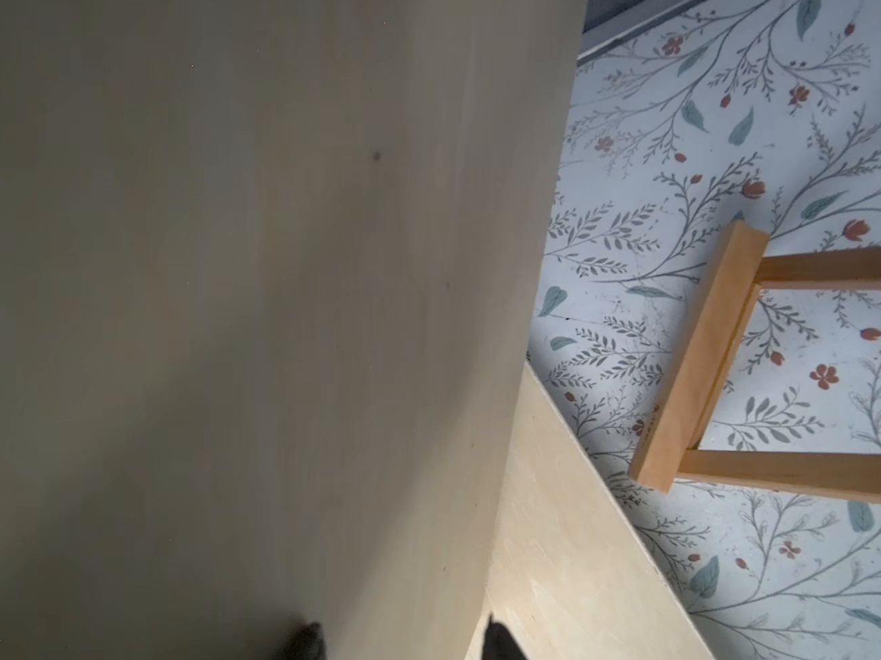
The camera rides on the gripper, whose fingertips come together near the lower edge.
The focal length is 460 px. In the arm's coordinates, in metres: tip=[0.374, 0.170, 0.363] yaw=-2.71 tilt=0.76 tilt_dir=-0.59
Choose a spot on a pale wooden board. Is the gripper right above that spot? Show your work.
Pale wooden board: pixel (578, 592)
Where the gripper would land: (576, 522)
Gap right in the image ~ -0.002 m
Gap up in the image ~ -0.050 m
Image right, in the arm's axes = (cos(yaw), sin(yaw)) = (cos(-2.71), sin(-2.71)) = (-0.908, -0.418)
Image up, in the arm's axes = (-sin(yaw), cos(yaw)) = (0.418, -0.908)
Move = gap right * image right + gap up * image up = -0.002 * (-0.908, -0.418) + (-0.050) * (0.418, -0.908) = (-0.019, 0.046) m
Goal = tip + move = (0.374, 0.170) + (-0.019, 0.046) = (0.355, 0.216) m
Distance to move = sqrt((-0.019)**2 + 0.046**2) = 0.050 m
Lined up (within 0.02 m)? 0.050 >= 0.02, so no
